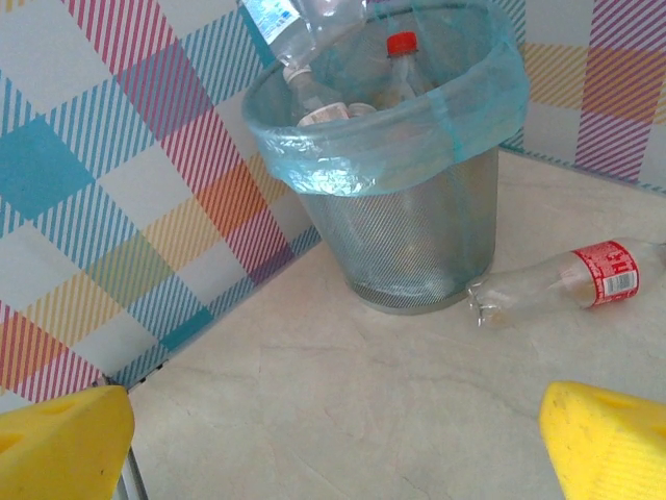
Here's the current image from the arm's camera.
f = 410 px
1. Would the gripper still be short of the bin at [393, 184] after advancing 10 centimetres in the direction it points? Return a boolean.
true
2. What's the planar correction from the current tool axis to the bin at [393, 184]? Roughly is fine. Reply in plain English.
Aligning the claw with the bin at [393, 184] in the tool frame takes 5 centimetres right and 2 centimetres down.
